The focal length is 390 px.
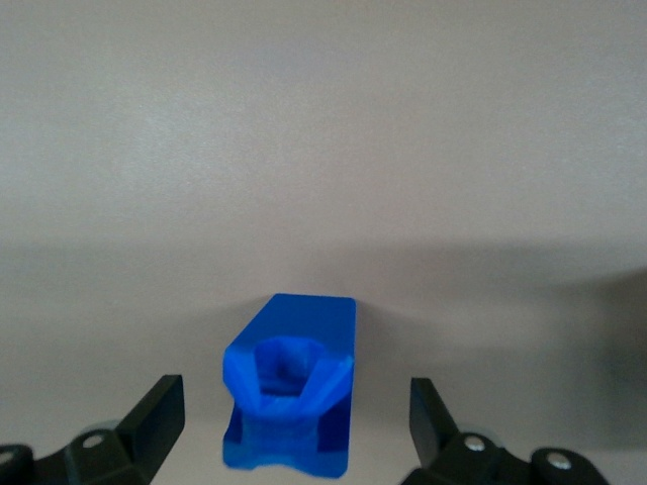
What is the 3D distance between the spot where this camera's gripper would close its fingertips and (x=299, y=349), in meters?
0.017

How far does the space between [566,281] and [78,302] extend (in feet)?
0.880

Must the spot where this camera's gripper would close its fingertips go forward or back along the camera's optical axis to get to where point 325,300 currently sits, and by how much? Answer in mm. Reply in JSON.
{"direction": "forward", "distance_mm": 48}

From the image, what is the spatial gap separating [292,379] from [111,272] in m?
0.140

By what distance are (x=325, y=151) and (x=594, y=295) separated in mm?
159

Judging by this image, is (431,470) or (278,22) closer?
(431,470)

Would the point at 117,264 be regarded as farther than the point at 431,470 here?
Yes

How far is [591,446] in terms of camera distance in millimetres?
209

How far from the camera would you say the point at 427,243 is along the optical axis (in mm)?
203

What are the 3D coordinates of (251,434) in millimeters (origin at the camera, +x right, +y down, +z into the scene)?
(-25, 63, 127)

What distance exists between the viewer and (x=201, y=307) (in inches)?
8.53

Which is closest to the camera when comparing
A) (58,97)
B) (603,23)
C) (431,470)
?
(431,470)

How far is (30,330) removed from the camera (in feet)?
0.742

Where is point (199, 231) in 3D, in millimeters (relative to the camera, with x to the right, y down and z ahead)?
(-70, -6, 212)

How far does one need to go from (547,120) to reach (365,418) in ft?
0.603

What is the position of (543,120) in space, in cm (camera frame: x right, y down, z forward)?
(10.7, -6.1, 19.2)

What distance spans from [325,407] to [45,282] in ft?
0.623

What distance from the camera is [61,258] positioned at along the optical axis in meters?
0.219

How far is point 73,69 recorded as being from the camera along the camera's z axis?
206 mm

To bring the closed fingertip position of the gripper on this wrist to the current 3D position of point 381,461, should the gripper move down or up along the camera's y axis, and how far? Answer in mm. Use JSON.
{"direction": "down", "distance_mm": 71}

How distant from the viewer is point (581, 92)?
0.189m

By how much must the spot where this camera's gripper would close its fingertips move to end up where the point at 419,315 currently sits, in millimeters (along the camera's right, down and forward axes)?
(58, -14, 53)

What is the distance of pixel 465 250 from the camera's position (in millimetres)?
202

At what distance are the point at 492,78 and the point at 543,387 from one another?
16.4 cm

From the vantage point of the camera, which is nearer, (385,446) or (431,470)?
(431,470)

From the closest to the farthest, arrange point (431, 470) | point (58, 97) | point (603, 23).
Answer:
1. point (431, 470)
2. point (603, 23)
3. point (58, 97)

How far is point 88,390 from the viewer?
0.228m
